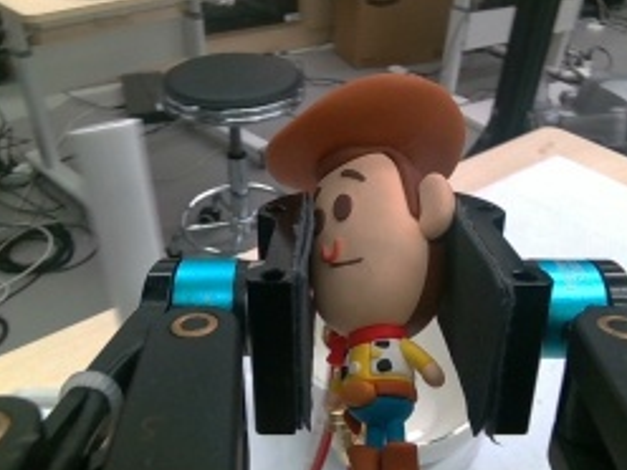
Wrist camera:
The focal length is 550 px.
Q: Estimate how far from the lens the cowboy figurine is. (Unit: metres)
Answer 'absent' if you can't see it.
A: 0.10
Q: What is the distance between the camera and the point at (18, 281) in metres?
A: 1.44
